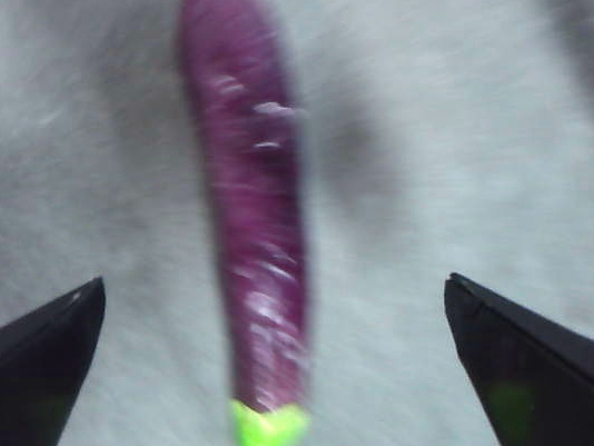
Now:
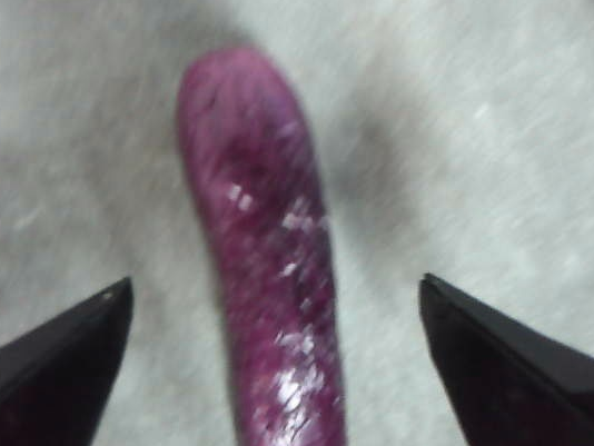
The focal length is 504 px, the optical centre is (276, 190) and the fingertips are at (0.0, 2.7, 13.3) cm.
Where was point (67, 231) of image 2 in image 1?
[82, 131]
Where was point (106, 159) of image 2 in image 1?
[117, 73]
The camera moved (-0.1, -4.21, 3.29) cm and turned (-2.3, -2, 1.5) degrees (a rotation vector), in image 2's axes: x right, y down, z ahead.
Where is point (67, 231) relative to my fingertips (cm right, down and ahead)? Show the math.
Same point in image 1: (82, 131)
Lens distortion: small
With the camera's turn undone = (82, 131) rotated by (2.3, 2, -1.5) degrees = (99, 116)
Shift in y = 116 - 231 = -115 px
Pixels from centre = 116 - 190 = -74 px
Depth = (focal length * move down - pixels from centre * move ahead) / shift = (504 * (-4.21) - (-74) * 3.29) / (-115) = (-2121.84 - (-243.46)) / (-115) = -1878.38 / (-115) = 16.3 cm
Right of the camera = (x - centre x) * depth / focal length = (67 - 276) * 16.3 / 504 = -6.8 cm
Down from the camera = (y - centre y) * depth / focal length = (231 - 190) * 16.3 / 504 = 1.3 cm
Offset = (right, down, depth) - fingertips = (-6.8, 1.3, 16.3) - (0.0, 2.7, 13.3) = (-6.8, -1.4, 3.0) cm
Between the fingers? no
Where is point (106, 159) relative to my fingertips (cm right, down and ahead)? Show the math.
Same point in image 1: (117, 73)
Lens distortion: small
With the camera's turn undone = (117, 73) rotated by (2.3, 2, -1.5) degrees = (131, 57)
Shift in y = 57 - 159 = -102 px
Pixels from centre = 57 - 190 = -133 px
Depth = (focal length * move down - pixels from centre * move ahead) / shift = (504 * (-4.21) - (-133) * 3.29) / (-102) = (-2121.84 - (-437.57)) / (-102) = -1684.27 / (-102) = 16.5 cm
Right of the camera = (x - centre x) * depth / focal length = (106 - 276) * 16.5 / 504 = -5.6 cm
Down from the camera = (y - centre y) * depth / focal length = (159 - 190) * 16.5 / 504 = -1.0 cm
Offset = (right, down, depth) - fingertips = (-5.6, -1.0, 16.5) - (0.0, 2.7, 13.3) = (-5.6, -3.7, 3.2) cm
Between the fingers? no
